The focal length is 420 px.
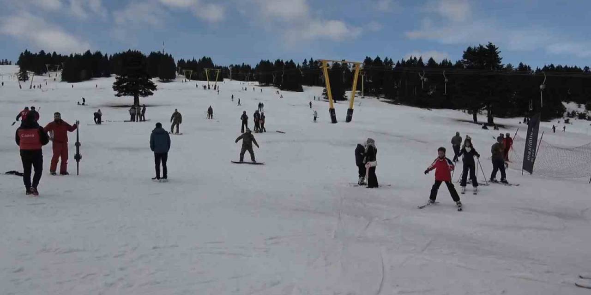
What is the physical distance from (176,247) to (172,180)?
22.3ft

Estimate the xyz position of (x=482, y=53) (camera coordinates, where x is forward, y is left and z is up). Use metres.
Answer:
(52.84, -23.49, 11.85)

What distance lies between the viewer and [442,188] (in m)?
12.8

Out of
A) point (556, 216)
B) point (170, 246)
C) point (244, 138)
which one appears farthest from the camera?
point (244, 138)

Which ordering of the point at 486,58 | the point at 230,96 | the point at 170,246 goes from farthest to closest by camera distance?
the point at 230,96, the point at 486,58, the point at 170,246

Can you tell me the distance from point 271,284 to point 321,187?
749cm

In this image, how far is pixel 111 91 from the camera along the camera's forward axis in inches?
3056

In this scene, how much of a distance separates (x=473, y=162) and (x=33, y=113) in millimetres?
11351

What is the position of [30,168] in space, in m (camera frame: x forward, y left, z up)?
(8.48, 5.33, -0.43)

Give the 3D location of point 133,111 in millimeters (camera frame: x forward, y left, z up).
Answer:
(34469, 13243, 2966)

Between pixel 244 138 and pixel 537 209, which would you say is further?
pixel 244 138

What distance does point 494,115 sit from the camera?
73.8 meters

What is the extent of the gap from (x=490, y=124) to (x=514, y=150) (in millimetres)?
30174

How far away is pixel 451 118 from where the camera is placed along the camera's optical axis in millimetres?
57344

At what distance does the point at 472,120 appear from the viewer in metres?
60.4

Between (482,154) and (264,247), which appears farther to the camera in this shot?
(482,154)

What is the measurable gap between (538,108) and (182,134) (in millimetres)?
72481

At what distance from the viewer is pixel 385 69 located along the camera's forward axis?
45.2 m

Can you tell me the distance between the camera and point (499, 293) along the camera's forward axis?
485 cm

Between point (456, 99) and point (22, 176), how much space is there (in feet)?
178

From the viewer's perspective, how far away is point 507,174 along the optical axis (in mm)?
17062

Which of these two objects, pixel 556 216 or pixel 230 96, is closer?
pixel 556 216

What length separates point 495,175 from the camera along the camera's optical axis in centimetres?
1456
